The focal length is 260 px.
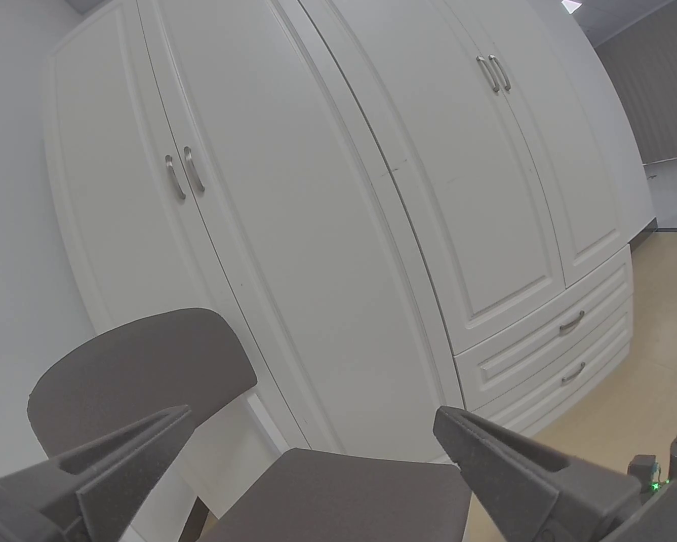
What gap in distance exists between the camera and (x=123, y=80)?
0.446 metres

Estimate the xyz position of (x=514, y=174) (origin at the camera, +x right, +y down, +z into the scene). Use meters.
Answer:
(0.435, -0.238, 0.566)

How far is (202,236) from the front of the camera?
50.2 cm

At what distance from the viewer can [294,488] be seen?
14.15 inches

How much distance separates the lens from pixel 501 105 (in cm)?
55.0

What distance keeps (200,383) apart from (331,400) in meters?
0.298

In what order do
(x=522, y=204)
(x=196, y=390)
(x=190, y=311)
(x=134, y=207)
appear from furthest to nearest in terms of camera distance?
(x=522, y=204)
(x=134, y=207)
(x=190, y=311)
(x=196, y=390)

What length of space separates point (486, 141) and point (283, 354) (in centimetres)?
68.0

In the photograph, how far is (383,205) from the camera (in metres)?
0.536

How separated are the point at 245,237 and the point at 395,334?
379mm

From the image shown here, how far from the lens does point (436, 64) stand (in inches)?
20.65

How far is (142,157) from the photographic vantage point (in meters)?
0.472

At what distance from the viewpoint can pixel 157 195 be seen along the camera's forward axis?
48.4 cm

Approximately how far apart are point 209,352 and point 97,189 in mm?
490

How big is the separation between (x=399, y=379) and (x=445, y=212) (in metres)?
0.386

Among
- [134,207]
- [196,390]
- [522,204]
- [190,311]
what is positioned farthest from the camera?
[522,204]

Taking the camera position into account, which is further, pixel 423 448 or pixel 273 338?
pixel 423 448

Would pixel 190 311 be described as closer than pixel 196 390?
No

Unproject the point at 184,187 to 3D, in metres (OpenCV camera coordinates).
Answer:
(-0.324, -0.182, 0.489)

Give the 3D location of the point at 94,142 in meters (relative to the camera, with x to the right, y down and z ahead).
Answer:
(-0.594, -0.331, 0.452)

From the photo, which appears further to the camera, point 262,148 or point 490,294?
point 490,294

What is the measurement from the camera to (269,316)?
529 millimetres

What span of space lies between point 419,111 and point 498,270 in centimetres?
40.7
